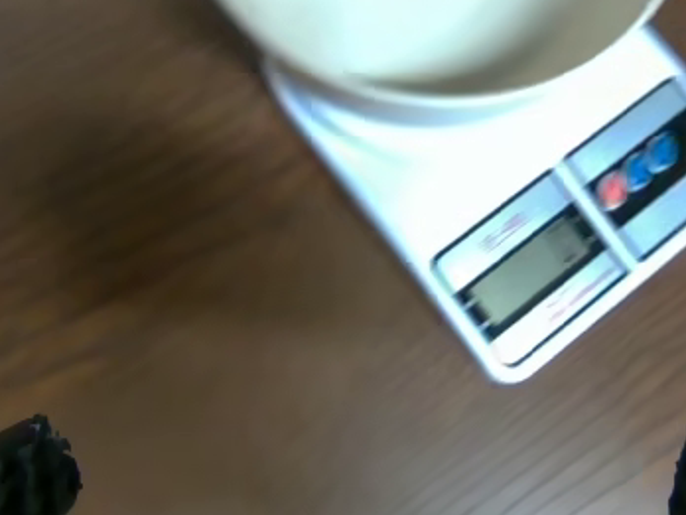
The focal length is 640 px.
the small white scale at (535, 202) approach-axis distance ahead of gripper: 18 cm
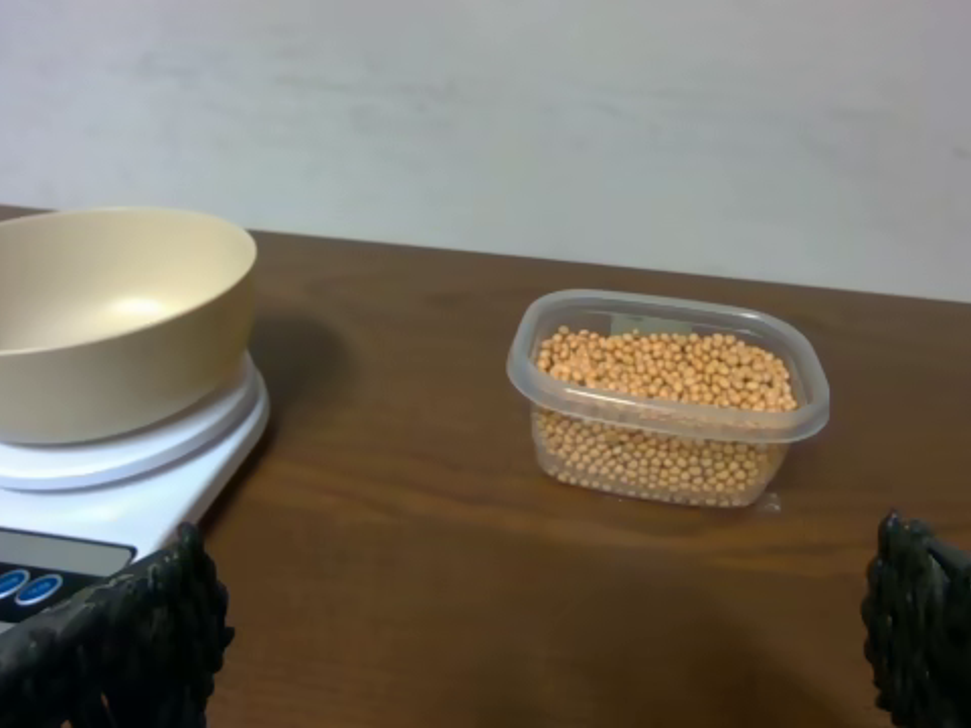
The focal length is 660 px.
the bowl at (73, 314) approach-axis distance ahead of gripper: 29 cm
